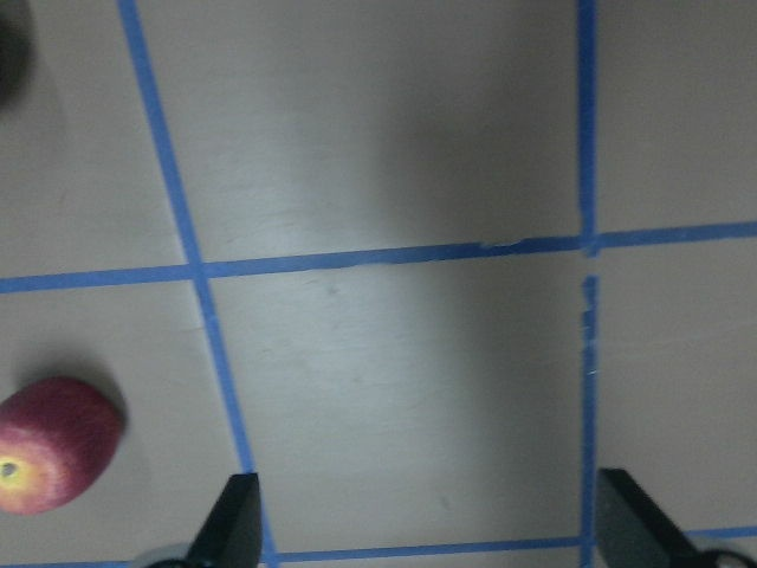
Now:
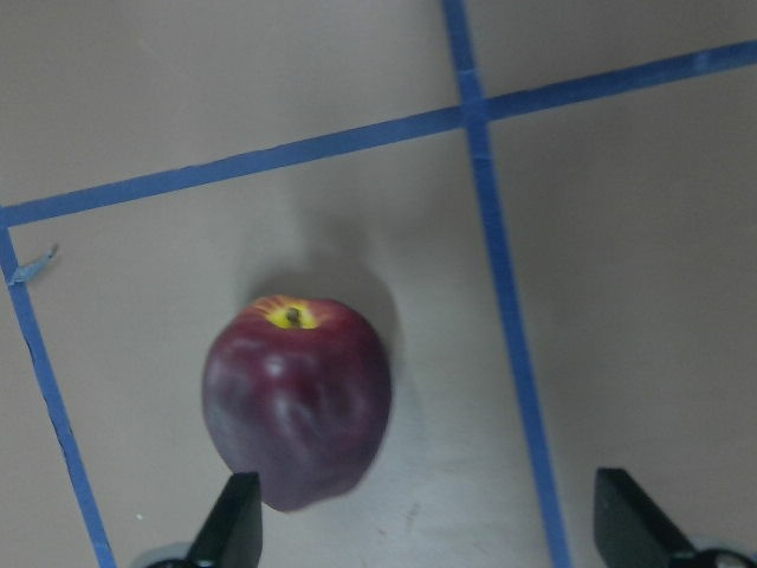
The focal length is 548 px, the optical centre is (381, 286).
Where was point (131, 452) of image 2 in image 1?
out of view
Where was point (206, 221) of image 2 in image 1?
out of view
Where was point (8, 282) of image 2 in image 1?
out of view
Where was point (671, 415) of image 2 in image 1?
[285, 124]
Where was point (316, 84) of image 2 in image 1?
out of view
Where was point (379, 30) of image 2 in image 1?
out of view
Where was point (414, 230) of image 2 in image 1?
out of view
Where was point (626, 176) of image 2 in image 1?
out of view
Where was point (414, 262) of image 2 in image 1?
out of view
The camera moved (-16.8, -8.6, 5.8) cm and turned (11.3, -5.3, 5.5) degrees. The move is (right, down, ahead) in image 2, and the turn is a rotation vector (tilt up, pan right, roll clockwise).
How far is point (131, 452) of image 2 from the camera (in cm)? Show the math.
Same point in image 1: out of view, so can't triangulate
Depth by eye ≈ 28.6 cm
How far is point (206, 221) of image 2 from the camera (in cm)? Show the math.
Same point in image 1: out of view, so can't triangulate
Depth by eye ≈ 26.1 cm
